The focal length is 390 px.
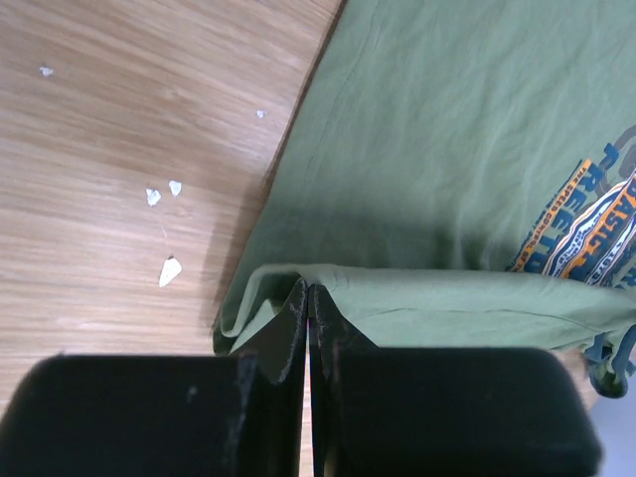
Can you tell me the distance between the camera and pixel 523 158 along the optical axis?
272 mm

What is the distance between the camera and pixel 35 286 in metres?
0.171

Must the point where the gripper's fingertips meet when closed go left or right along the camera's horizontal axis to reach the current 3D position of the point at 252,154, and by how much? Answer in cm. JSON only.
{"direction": "left", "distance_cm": 2.8}

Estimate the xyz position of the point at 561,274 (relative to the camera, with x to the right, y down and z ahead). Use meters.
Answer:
(0.236, 0.033, 0.375)

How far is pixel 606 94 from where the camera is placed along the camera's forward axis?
0.280 meters

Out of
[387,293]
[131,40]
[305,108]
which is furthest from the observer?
[387,293]

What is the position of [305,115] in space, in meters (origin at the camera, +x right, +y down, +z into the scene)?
(-0.006, -0.060, 0.188)

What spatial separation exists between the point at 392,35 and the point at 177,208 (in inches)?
5.21

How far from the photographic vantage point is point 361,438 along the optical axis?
3.1cm

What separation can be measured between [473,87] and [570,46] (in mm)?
78

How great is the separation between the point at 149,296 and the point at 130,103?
94 millimetres

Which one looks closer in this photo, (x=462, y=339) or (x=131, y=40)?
(x=131, y=40)

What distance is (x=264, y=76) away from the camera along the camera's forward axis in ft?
0.561

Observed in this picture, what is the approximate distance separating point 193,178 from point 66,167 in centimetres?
5.0

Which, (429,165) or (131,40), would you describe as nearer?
(131,40)

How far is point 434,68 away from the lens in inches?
8.15

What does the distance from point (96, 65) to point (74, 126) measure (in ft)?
0.082

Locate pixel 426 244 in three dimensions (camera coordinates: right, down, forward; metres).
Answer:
(0.074, 0.003, 0.269)

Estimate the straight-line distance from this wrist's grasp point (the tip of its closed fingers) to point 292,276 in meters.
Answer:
0.050

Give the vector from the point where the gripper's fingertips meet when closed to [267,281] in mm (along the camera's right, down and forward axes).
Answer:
(-23, 3, 50)

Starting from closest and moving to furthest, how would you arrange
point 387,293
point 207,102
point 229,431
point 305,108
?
point 229,431
point 207,102
point 305,108
point 387,293

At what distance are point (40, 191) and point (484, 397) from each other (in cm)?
17.8

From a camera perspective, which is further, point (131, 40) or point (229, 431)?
point (131, 40)

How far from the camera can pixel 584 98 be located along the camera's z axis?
0.891ft

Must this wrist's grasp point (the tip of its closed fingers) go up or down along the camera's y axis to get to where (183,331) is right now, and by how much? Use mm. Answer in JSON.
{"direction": "down", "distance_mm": 32}

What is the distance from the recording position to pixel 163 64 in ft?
0.499

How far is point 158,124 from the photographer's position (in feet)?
0.530
